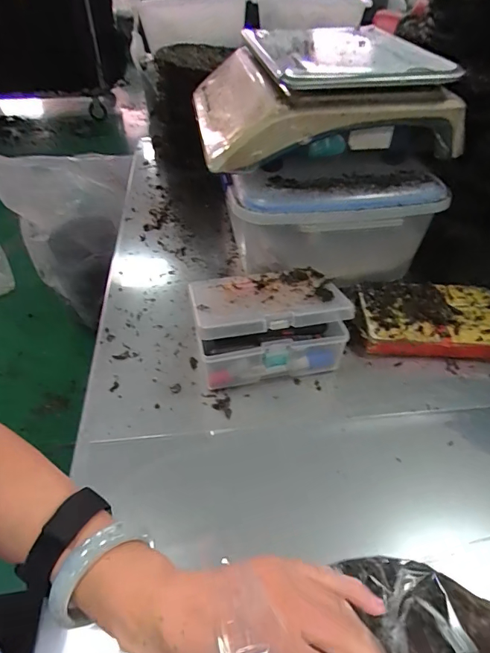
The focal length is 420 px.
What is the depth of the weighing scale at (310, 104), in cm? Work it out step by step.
Endpoints: (193, 94), (463, 76)
True size: about 39.0 cm
Size in pixels = sqrt((463 - 193)^2 + (94 - 76)^2) = 271 px
Depth = focal length * true size / size in pixels = 420 * 39.0 / 271 = 60.4 cm
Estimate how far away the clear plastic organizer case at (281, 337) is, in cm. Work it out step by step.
Endpoints: (196, 337), (355, 312)
True size: about 20.5 cm
Size in pixels = sqrt((355 - 196)^2 + (337 - 312)^2) = 161 px
Depth = focal length * true size / size in pixels = 420 * 20.5 / 161 = 53.5 cm
